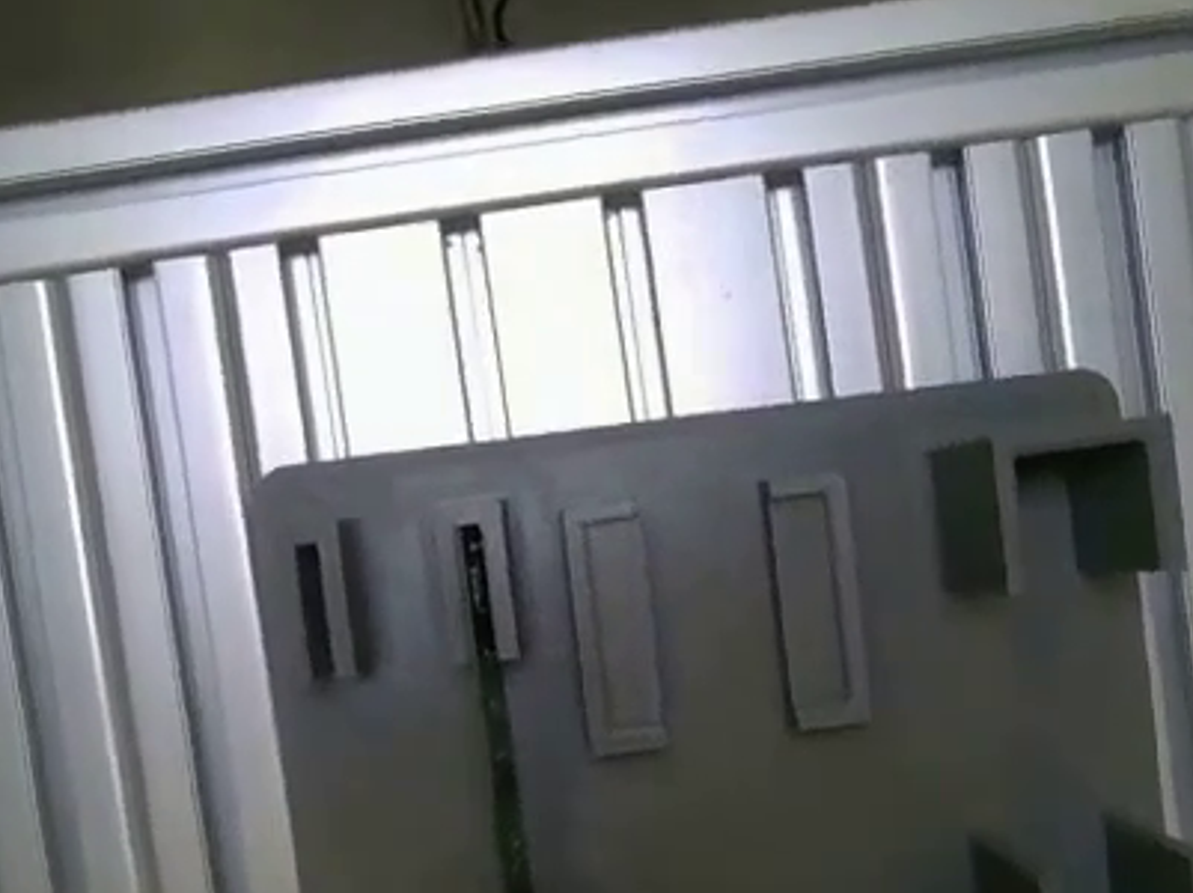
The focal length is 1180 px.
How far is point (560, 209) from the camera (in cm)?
28.3
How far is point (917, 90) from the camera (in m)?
0.283
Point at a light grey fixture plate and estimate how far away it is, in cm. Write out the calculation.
Pixel: (783, 715)
Endpoints: (291, 818), (1152, 728)
Span in the image = √((1152 - 291)² + (818 - 728)²) = 866 px
True span ≈ 20.8 cm
Distance = focal length · true span / span in the image = 1180 · 20.8 / 866 = 28.3 cm
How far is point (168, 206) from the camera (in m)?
0.282
